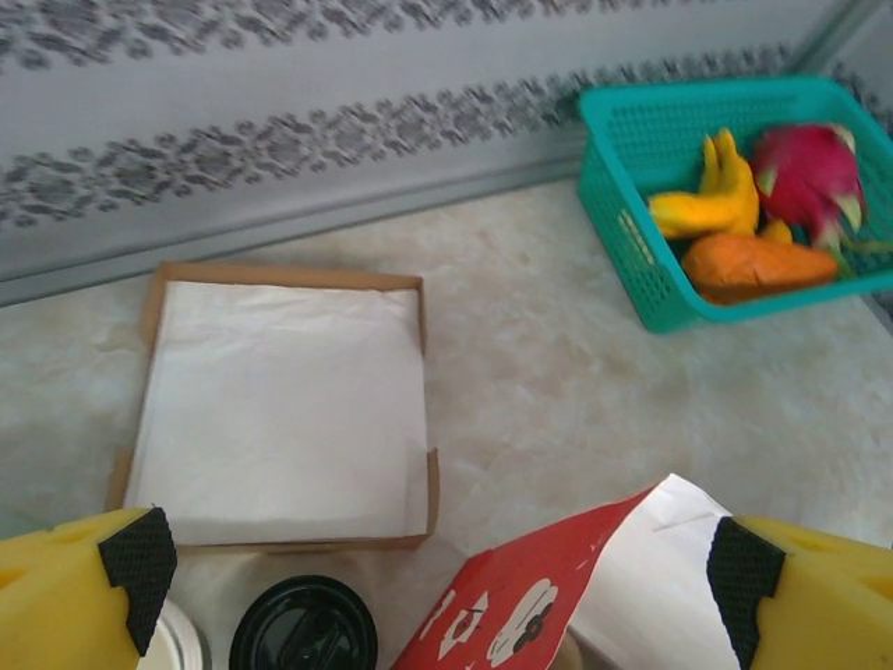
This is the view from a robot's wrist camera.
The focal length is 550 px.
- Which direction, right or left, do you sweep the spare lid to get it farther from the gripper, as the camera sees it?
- Left
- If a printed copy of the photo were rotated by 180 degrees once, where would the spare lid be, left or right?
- Right
